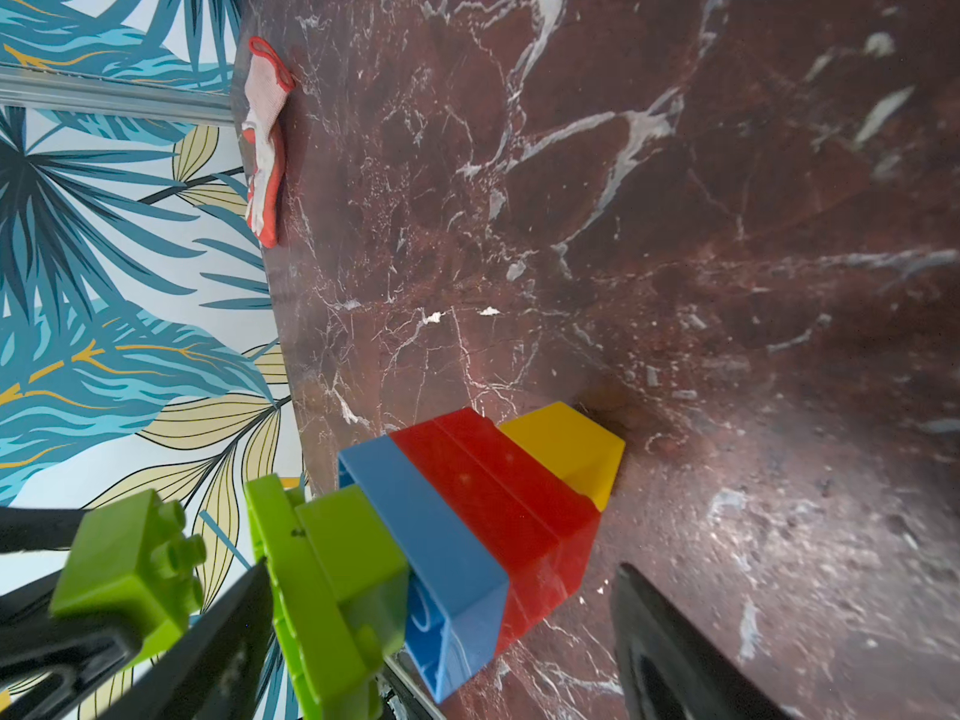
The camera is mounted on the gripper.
### Swiping on a touchscreen showing this image from the lime-green brick seen at (129, 571) straight over to the red lego brick seen at (516, 538), would the swipe go left or right?
right

### Would it be a mistake to describe the lime-green brick seen at (129, 571) as being to the left of the red lego brick seen at (516, 538) in this photo?
no

